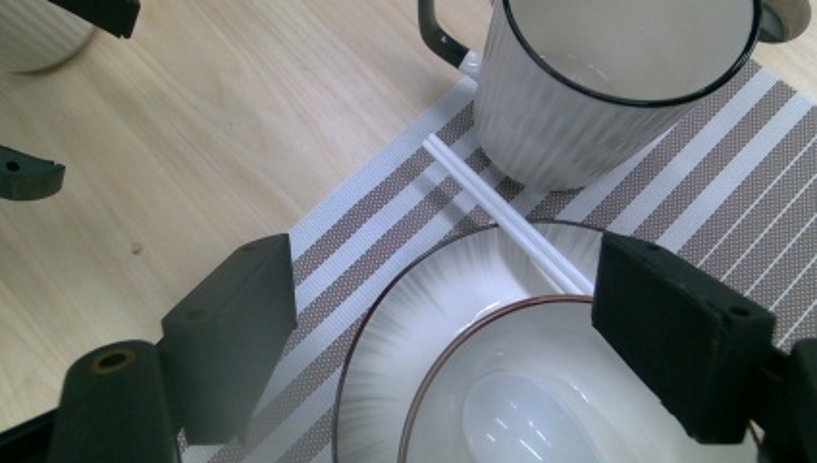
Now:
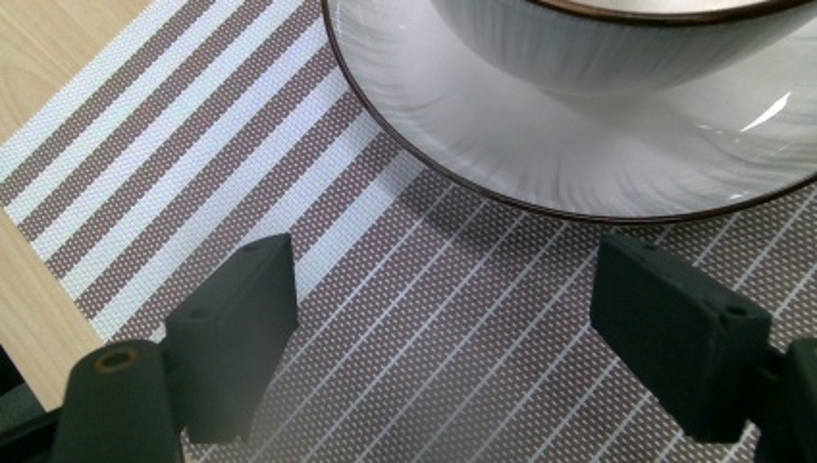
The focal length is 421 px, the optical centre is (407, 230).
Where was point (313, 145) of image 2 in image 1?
out of view
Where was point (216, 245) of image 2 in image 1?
out of view
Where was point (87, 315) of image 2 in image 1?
out of view
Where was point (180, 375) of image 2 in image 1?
on the gripper
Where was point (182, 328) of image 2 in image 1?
on the gripper
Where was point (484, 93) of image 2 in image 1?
out of view
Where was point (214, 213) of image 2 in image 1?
out of view
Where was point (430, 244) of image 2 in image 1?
out of view
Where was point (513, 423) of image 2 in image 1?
out of view
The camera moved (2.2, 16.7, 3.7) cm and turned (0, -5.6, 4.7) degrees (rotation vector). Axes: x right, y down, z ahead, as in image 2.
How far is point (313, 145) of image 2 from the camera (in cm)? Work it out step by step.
Same point in image 1: out of view, so can't triangulate
Depth ≈ 16.2 cm
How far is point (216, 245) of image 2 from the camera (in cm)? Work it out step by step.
Same point in image 1: out of view, so can't triangulate
Depth ≈ 15.8 cm
